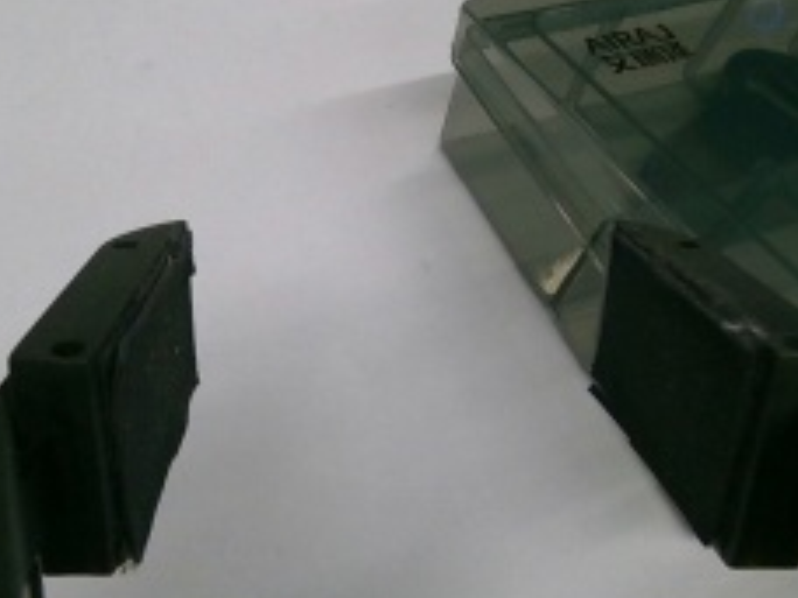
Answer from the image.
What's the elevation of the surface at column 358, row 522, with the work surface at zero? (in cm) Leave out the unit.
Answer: 0.0
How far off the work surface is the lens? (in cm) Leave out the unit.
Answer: 16.0
